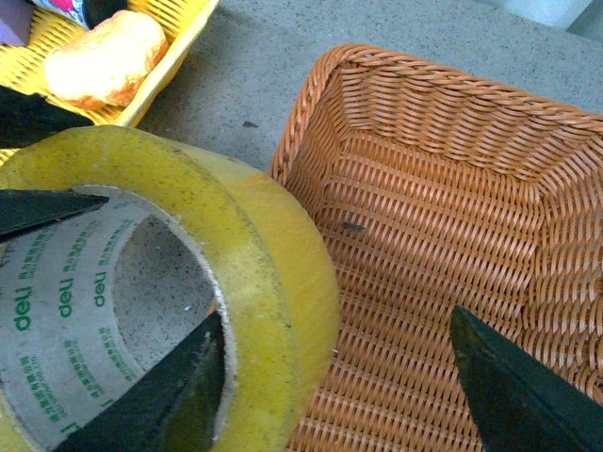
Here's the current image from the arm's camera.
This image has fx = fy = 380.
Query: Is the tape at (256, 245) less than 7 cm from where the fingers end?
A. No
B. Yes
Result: B. Yes
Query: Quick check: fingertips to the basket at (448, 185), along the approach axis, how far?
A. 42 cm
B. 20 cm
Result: B. 20 cm
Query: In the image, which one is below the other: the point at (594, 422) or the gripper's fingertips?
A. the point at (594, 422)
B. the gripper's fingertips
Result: A. the point at (594, 422)
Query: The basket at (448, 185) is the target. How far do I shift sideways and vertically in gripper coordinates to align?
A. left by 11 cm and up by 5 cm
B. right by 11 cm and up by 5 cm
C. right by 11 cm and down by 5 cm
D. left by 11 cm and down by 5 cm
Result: C. right by 11 cm and down by 5 cm
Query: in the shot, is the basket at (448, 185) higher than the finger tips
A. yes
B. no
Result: A. yes
